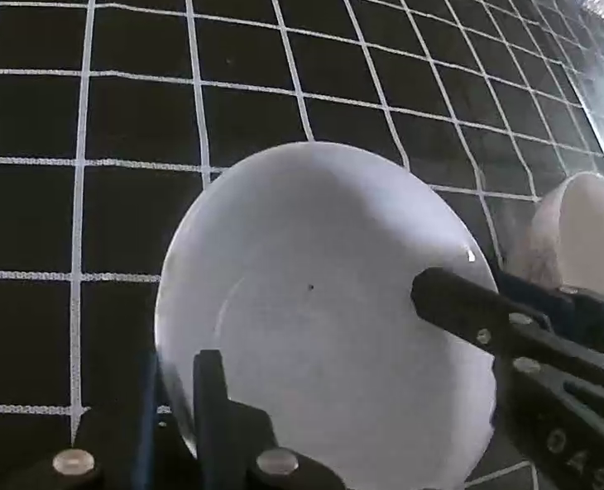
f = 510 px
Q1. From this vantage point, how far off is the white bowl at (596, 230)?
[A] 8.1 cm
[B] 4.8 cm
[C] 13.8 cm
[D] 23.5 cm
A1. D

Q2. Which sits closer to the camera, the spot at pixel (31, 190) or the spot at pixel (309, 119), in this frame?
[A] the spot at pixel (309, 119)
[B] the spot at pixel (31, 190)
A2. B

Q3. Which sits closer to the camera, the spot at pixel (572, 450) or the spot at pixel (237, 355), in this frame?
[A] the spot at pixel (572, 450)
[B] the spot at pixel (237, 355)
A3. A

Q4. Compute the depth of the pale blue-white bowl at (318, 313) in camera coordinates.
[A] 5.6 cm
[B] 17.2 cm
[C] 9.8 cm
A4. B

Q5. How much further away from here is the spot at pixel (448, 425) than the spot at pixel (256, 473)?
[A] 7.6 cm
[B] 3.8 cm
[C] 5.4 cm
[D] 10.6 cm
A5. A

